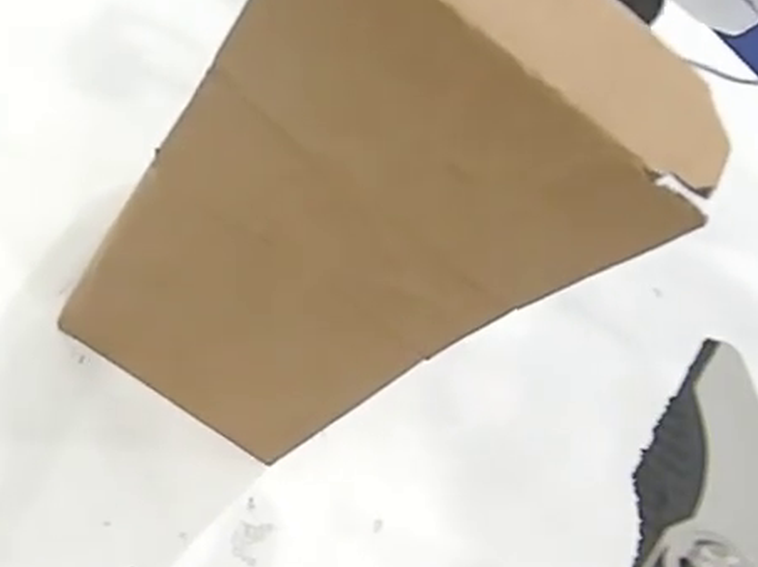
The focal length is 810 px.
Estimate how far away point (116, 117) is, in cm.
29.2
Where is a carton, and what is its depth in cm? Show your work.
Location: (387, 183)
Edge pixels: (214, 62), (560, 290)
Span in pixels = √((560 − 214)² + (290 − 62)²) = 414 px
Actual span ≈ 7.8 cm
Distance = focal length × actual span / span in pixels = 810 × 7.8 / 414 = 15.3 cm
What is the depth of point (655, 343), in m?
0.40
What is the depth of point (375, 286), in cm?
17.2
